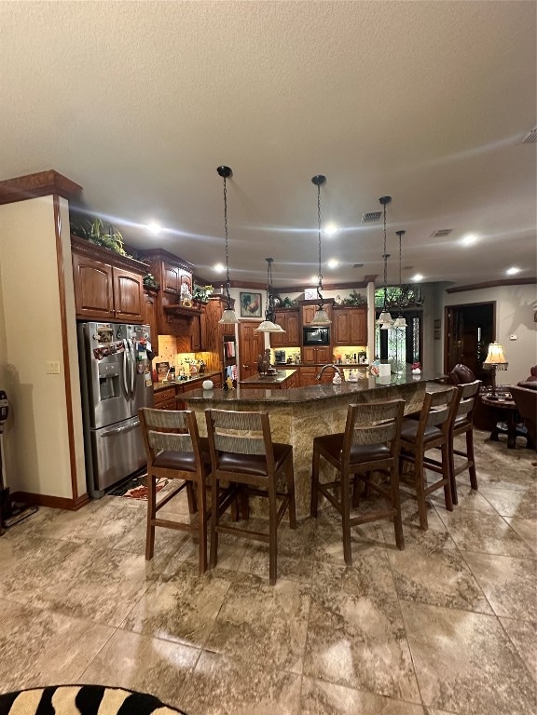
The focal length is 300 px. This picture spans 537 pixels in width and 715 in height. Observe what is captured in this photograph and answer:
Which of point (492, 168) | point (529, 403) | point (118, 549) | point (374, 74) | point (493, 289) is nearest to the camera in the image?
point (374, 74)

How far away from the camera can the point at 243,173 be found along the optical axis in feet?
8.52

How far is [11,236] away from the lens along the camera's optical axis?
2730 mm

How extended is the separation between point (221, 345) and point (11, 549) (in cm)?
425

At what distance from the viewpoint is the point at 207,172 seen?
101 inches

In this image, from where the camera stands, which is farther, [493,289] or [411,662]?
[493,289]

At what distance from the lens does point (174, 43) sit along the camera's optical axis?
147 centimetres

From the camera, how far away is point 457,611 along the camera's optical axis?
163 cm

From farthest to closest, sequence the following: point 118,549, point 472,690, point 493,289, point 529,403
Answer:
point 493,289, point 529,403, point 118,549, point 472,690

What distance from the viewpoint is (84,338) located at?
2865 millimetres

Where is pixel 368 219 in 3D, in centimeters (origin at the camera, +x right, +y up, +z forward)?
(122, 169, 360)

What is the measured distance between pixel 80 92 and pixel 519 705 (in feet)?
12.1

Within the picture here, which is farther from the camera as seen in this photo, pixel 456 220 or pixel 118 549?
pixel 456 220

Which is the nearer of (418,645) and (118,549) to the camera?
(418,645)

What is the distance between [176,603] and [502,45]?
3.51 metres

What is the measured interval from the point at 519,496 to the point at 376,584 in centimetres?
193

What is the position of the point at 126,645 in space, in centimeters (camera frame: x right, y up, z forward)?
(-72, -146, 149)

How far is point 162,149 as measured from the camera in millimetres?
2240

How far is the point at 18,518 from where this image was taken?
2656 millimetres

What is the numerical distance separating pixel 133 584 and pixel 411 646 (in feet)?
5.31

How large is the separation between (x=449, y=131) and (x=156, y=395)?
3.97 metres

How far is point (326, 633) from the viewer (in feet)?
4.99

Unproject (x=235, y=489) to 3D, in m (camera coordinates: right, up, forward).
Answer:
(-0.25, -1.02, 2.27)
